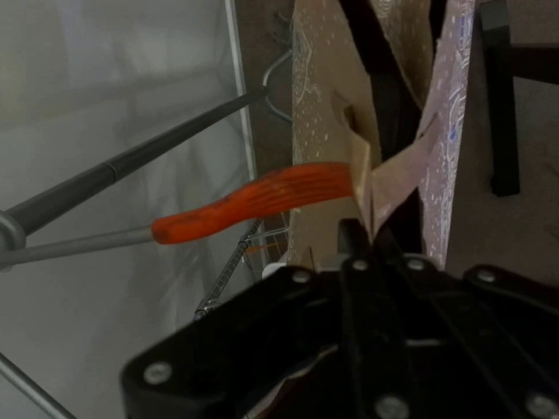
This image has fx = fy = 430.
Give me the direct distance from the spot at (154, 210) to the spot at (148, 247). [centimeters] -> Roughly 8.2 centimeters
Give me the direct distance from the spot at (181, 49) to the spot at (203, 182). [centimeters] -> Roughly 35.0 centimeters
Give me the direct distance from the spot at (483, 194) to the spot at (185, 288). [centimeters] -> Roughly 119.8 centimeters
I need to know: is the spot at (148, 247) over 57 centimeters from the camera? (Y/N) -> Y
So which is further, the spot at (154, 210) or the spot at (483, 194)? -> The spot at (483, 194)
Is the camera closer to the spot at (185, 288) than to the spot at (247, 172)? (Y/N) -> Y
